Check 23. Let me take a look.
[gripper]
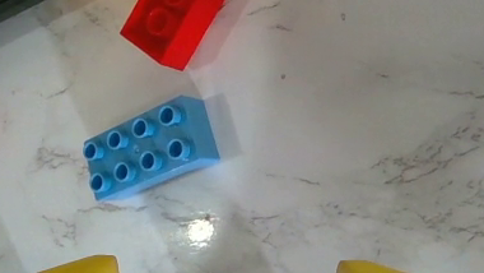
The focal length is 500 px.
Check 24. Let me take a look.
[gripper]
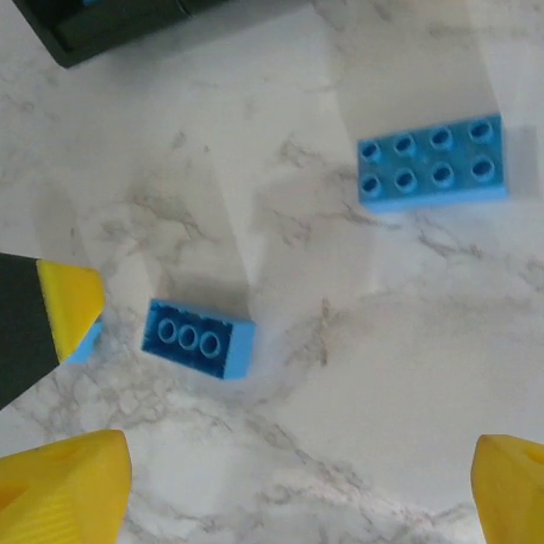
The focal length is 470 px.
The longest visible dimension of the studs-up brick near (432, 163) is 62 mm.
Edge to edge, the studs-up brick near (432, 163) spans 33 mm.
